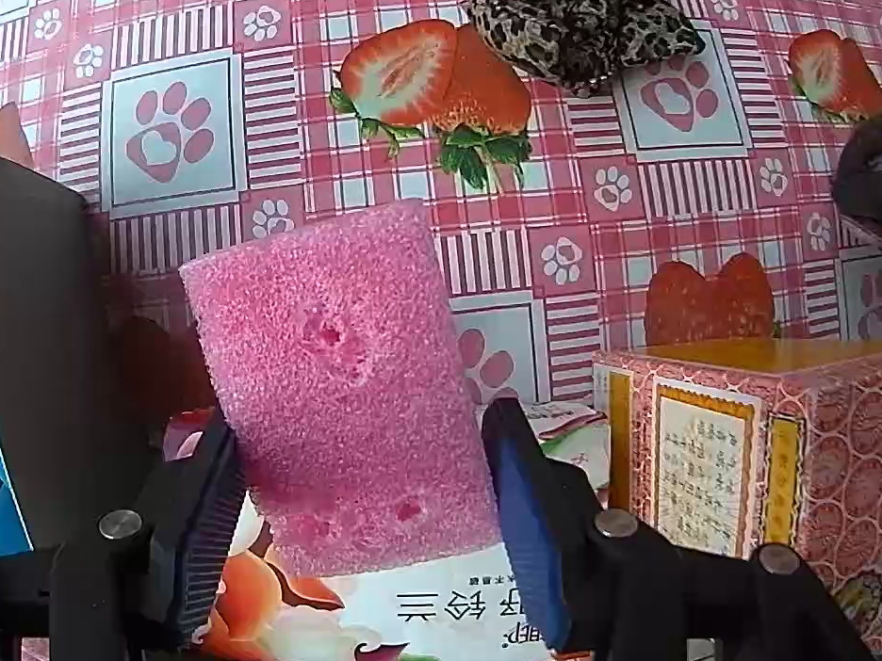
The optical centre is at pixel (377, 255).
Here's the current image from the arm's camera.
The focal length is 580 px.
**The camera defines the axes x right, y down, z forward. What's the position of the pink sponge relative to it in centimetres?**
[-0.8, 1.3, 11.1]

